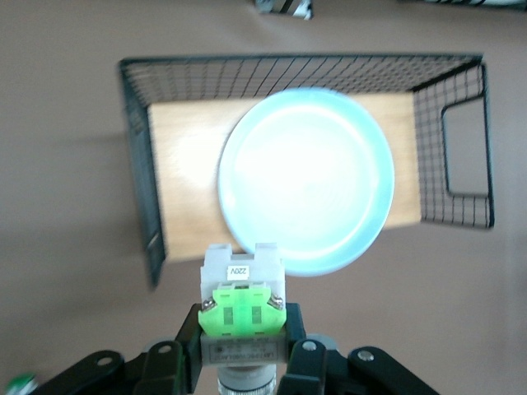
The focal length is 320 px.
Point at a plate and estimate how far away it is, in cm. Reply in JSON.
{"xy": [306, 169], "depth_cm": 33.5}
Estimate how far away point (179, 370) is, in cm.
10.2
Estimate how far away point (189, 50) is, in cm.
45.6
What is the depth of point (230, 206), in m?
0.306
